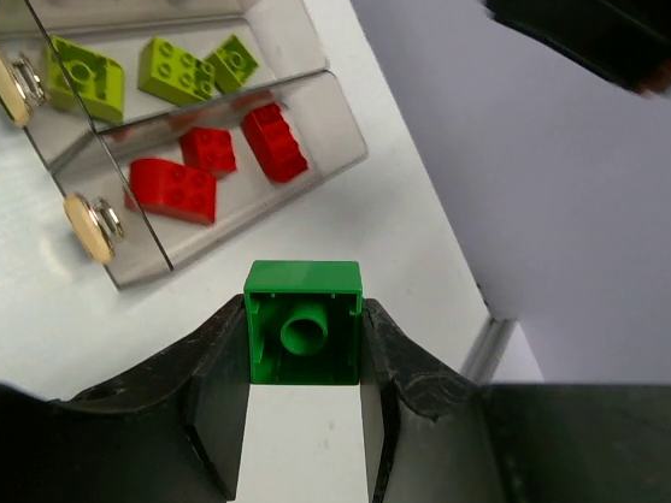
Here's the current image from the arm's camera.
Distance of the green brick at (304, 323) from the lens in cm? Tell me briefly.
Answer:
Maybe 13.8 cm.
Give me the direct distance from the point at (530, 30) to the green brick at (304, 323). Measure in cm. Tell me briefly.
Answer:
About 16.1 cm apart.
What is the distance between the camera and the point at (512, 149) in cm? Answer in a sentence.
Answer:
It's 59.5 cm away.
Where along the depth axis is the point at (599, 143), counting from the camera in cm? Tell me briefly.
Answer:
Depth: 54.6 cm.
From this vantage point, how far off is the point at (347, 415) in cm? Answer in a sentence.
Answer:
It's roughly 41.2 cm from the lens.
